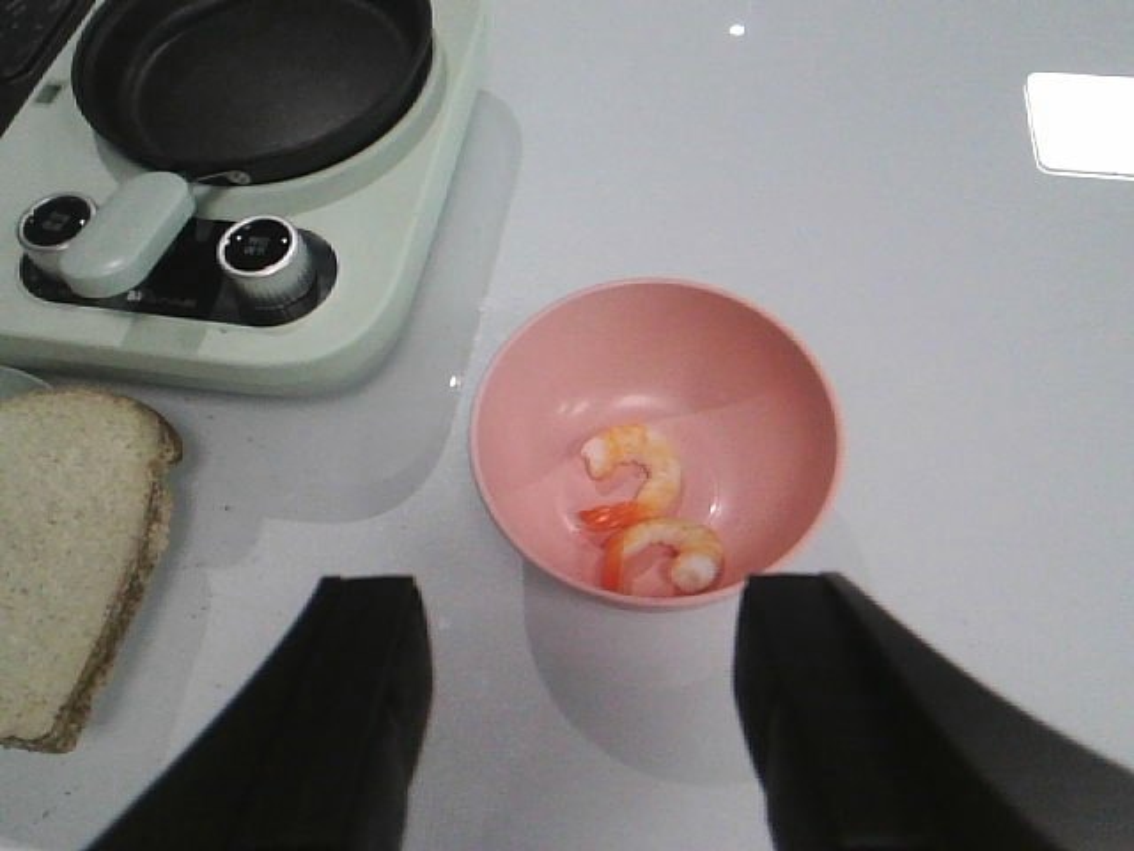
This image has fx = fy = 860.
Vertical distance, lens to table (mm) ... 337
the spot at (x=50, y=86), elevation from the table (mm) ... 63
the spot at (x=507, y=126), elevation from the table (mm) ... 0
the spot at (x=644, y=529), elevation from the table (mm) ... 21
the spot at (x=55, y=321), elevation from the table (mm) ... 59
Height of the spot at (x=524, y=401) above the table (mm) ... 43
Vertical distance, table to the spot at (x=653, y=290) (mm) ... 59
